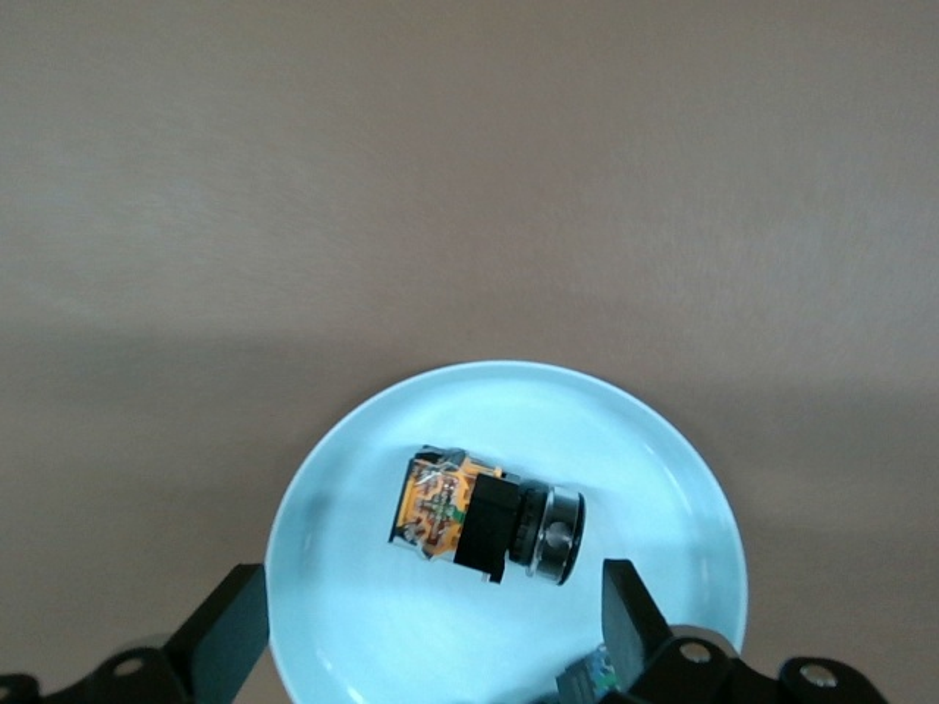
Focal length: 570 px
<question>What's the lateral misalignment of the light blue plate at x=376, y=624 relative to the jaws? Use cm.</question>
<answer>Close to 3.1 cm to the left.</answer>
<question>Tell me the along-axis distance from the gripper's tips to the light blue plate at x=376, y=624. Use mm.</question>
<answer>Approximately 67 mm.</answer>
